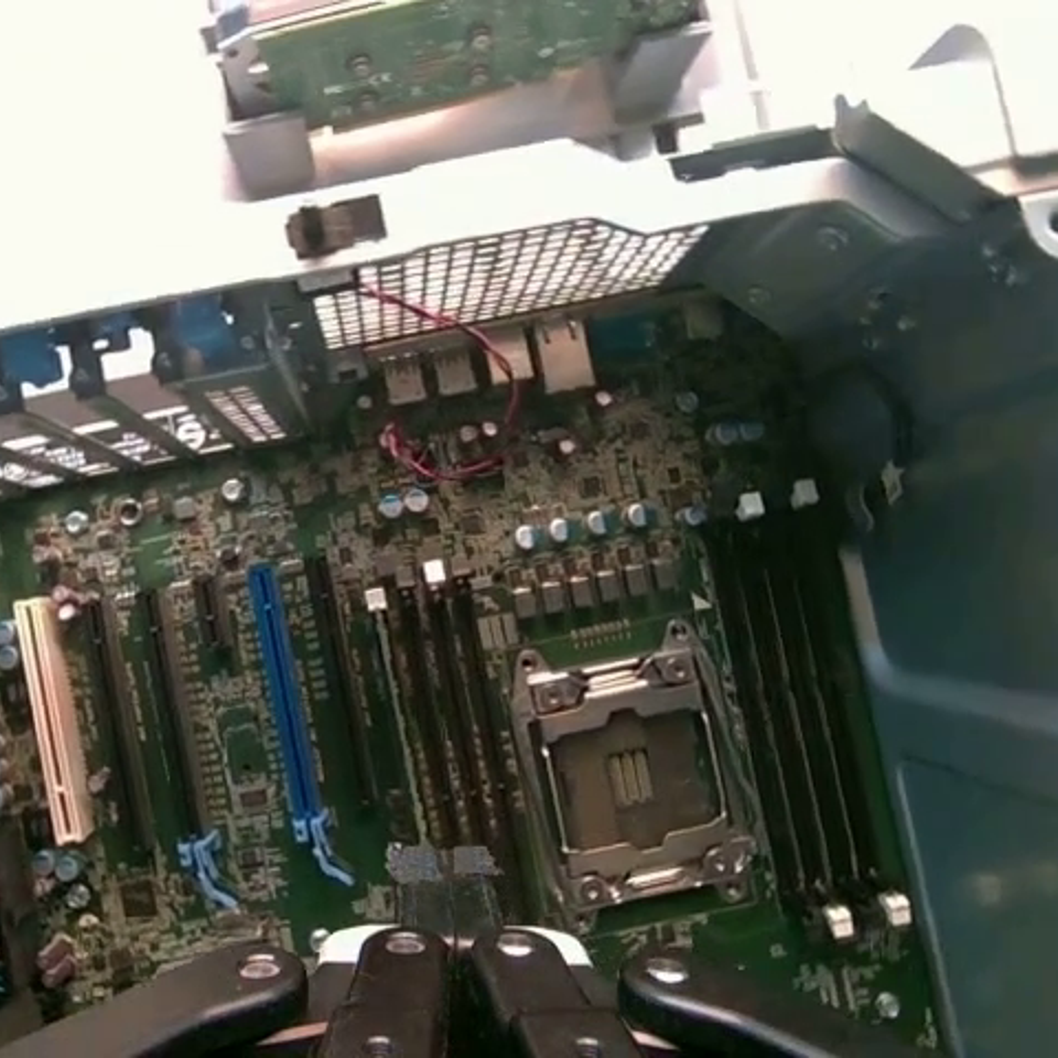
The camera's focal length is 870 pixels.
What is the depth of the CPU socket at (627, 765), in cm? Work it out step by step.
Real span ≈ 8.4 cm
Endpoints: (603, 663), (659, 895)
Span in the image = √((659 − 603)² + (895 − 663)²) = 239 px
Depth = focal length × real span / span in the image = 870 × 8.4 / 239 = 30.6 cm
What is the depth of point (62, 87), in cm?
34.2
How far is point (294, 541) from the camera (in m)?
0.319
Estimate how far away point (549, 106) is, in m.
0.341
